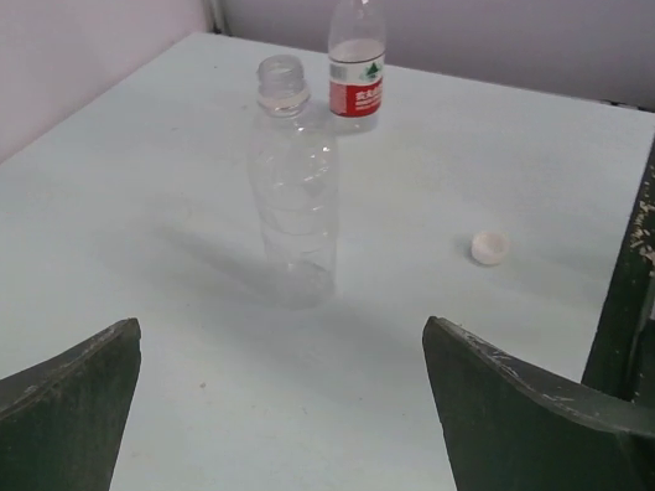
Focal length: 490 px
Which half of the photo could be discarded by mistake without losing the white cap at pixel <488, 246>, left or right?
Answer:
left
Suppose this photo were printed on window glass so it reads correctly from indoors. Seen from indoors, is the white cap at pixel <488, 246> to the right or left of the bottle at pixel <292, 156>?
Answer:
right
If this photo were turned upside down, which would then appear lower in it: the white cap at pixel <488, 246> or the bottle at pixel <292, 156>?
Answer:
the bottle
